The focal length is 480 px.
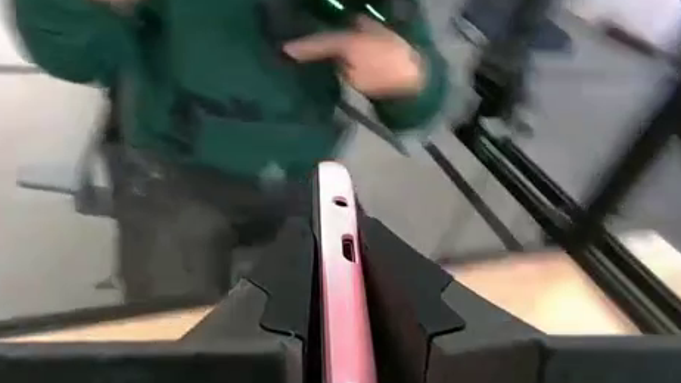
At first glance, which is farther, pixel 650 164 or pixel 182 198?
pixel 182 198

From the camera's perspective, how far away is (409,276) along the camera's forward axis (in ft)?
0.26

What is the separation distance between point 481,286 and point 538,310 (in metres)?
0.07

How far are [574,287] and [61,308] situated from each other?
1.899ft

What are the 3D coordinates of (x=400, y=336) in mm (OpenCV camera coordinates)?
(9, 22, 75)

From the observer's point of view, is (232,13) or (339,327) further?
(232,13)

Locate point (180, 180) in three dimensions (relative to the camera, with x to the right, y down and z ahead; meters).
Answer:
(-0.259, -0.018, 0.753)

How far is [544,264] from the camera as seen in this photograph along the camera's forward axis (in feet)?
2.12

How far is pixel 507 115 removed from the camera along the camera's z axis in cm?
81.5

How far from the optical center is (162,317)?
446 mm

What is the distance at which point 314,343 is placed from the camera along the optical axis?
0.08 metres

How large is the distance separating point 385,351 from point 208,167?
2.334ft

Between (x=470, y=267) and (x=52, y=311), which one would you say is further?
(x=470, y=267)

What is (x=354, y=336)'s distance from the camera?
3.02 inches

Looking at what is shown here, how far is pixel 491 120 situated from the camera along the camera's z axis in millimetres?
825

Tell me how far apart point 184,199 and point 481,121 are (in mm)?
511

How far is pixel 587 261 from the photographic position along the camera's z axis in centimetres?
66.0
